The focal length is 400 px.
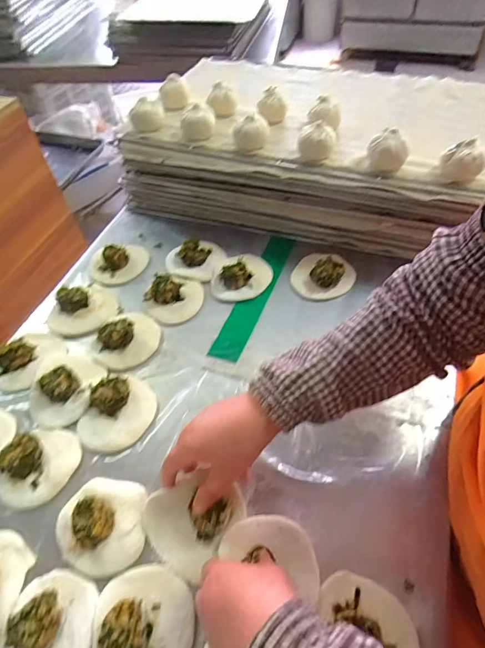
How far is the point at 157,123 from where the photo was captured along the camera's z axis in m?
0.674

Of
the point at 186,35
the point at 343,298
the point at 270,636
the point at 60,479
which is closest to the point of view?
the point at 270,636

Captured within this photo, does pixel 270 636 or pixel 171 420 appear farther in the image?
pixel 171 420

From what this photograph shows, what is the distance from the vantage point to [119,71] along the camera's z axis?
138.9cm

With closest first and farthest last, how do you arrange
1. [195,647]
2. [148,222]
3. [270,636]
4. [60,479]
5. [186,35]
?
[270,636]
[195,647]
[60,479]
[148,222]
[186,35]

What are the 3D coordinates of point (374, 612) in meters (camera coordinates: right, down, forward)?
(0.115, 0.251, 0.348)

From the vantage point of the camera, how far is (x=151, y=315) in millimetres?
594

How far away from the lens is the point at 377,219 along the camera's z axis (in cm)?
61.0

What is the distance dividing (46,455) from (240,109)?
63.4 cm

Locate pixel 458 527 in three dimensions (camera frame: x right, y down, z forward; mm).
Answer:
(208, 195, 385)

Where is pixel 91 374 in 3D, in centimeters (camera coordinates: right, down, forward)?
(-19.8, 6.6, 52.2)

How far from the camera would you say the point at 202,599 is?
0.315 metres

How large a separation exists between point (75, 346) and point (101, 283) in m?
0.125

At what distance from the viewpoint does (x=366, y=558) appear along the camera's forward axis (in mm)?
376

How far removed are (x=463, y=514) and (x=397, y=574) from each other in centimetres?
8.3

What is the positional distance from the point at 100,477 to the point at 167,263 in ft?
1.131

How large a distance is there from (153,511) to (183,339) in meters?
0.231

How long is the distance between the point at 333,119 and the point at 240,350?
410 mm

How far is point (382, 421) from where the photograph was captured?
46.6 cm

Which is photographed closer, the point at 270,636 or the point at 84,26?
the point at 270,636

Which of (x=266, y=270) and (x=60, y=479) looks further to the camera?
(x=266, y=270)

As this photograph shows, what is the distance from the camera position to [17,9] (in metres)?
1.350

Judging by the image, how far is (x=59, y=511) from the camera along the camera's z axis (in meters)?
0.423
